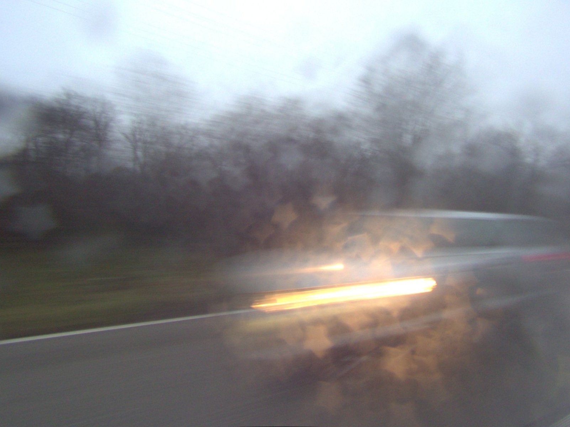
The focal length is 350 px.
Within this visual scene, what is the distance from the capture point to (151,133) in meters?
9.55

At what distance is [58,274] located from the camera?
7101 mm

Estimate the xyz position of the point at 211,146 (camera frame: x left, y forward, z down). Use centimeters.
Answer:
(231, 1098, -202)

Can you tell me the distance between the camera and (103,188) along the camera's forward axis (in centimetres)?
869

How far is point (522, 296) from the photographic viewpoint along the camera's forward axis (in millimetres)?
4363

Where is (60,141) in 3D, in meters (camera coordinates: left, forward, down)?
(5.46, 8.49, -1.68)

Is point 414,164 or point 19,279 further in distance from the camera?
point 414,164

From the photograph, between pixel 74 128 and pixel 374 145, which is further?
pixel 374 145

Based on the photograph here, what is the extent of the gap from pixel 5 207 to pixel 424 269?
839 centimetres

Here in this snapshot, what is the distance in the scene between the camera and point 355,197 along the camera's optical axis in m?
12.9

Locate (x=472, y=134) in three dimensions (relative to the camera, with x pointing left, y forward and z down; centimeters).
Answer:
(-856, 1611, -348)

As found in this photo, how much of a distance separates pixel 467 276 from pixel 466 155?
14.7 metres

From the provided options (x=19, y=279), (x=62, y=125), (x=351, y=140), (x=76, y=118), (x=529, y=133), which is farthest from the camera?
(x=529, y=133)

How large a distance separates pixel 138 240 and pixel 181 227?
1.25 meters

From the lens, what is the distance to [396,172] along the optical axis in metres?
14.7

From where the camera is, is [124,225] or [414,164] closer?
[124,225]

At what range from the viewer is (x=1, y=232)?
7.42m

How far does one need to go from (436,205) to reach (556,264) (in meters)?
11.6

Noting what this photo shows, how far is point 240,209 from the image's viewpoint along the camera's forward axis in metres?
10.1

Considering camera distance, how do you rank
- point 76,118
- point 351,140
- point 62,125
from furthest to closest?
1. point 351,140
2. point 76,118
3. point 62,125

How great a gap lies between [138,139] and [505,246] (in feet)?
28.3

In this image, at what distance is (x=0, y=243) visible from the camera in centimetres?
726

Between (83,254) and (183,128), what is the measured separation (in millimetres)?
4247
